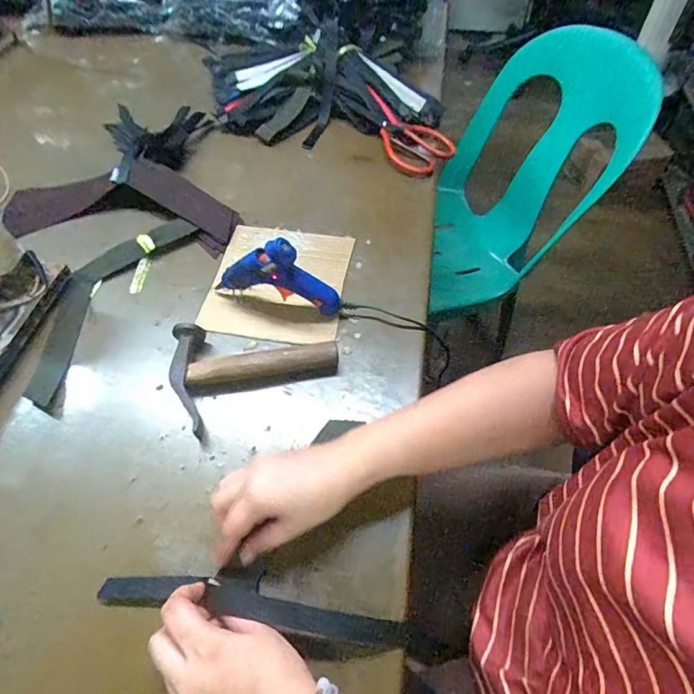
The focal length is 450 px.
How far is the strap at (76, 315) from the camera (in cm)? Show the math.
Opposite edges: (176, 218), (28, 400)
Real size across the view ≈ 26.6 cm
Size in the image = √((176 − 28)² + (400 − 218)²) = 235 px
Distance = focal length × real size ÷ size in the image = 450 × 26.6 ÷ 235 = 50.9 cm
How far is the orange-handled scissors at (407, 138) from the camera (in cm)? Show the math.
Opposite edges: (368, 89), (455, 147)
Real size across the view ≈ 16.1 cm
Size in the image = √((455 − 368)² + (147 − 89)²) = 105 px
Distance = focal length × real size ÷ size in the image = 450 × 16.1 ÷ 105 = 69.0 cm
